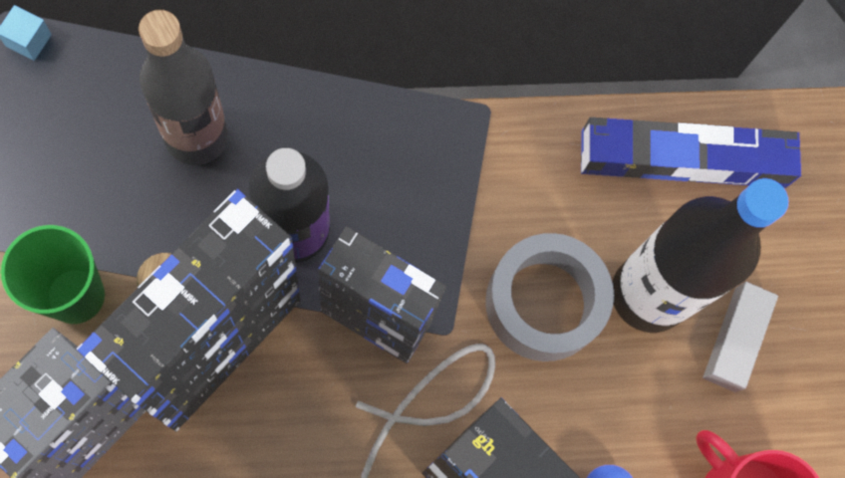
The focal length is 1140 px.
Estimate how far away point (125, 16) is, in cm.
159.7
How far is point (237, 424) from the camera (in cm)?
101.0
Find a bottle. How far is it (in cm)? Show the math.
Pixel: (696, 257)
Opposite edges: (675, 212), (727, 291)
Size in the image = √((727 − 675)² + (291 − 212)²) = 95 px
Real size ≈ 7.3 cm
Distance = focal length × real size ÷ size in the image = 1140 × 7.3 ÷ 95 = 87.6 cm
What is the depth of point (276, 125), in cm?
108.3
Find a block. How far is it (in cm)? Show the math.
Pixel: (24, 33)
Opposite edges: (15, 51), (33, 15)
Size in the image = √((33 − 15)² + (51 − 15)²) = 40 px
Real size ≈ 3.7 cm
Distance = focal length × real size ÷ size in the image = 1140 × 3.7 ÷ 40 = 105.5 cm
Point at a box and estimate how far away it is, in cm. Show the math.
Pixel: (378, 294)
Opposite edges: (323, 262), (429, 326)
Size in the image = √((429 − 323)² + (326 − 262)²) = 124 px
Real size ≈ 9.9 cm
Distance = focal length × real size ÷ size in the image = 1140 × 9.9 ÷ 124 = 91.0 cm
